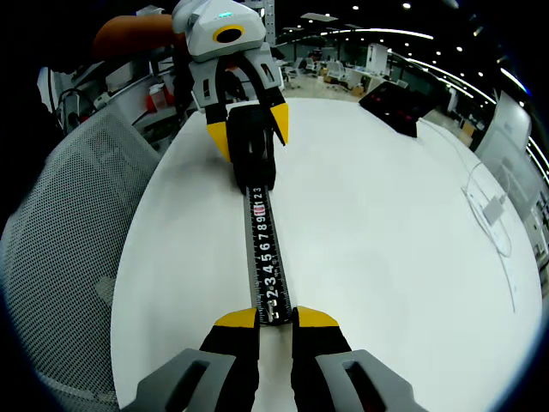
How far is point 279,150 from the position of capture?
0.261 meters

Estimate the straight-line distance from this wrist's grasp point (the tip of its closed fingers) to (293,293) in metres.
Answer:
0.014

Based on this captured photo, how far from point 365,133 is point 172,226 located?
0.373m

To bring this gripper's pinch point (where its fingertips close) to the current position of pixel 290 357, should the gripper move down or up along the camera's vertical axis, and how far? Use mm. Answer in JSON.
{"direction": "down", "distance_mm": 38}

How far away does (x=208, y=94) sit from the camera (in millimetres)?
155

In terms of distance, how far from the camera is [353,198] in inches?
7.80

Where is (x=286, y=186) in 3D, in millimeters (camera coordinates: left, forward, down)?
(-12, 210, -37)

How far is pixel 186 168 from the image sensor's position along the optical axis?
0.244 m

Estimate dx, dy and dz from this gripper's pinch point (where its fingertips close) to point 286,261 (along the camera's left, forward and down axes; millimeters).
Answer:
(-4, 27, -25)

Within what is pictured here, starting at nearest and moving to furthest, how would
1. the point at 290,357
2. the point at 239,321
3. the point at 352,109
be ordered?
the point at 239,321 < the point at 290,357 < the point at 352,109

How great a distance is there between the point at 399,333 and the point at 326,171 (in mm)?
206

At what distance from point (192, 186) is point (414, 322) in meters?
0.292

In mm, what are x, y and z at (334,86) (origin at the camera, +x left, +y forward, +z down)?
(-1229, 2982, -2823)

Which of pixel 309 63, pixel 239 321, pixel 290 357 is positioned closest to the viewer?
pixel 239 321

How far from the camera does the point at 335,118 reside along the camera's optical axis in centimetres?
35.4

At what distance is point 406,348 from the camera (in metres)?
0.095

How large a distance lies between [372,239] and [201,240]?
170 millimetres

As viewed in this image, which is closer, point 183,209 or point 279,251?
point 279,251

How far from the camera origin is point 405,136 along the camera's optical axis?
0.330 meters

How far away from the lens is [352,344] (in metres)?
0.107

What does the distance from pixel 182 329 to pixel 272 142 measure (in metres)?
0.198

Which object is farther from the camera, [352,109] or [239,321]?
[352,109]

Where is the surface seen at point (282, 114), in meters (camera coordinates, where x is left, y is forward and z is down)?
(-0.007, 0.179, -0.116)

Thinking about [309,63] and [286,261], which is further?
[309,63]

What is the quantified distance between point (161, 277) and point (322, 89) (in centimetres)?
382.0

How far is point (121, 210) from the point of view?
0.190 meters

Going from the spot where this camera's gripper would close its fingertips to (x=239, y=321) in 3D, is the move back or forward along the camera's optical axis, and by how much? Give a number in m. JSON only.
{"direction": "back", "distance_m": 0.044}
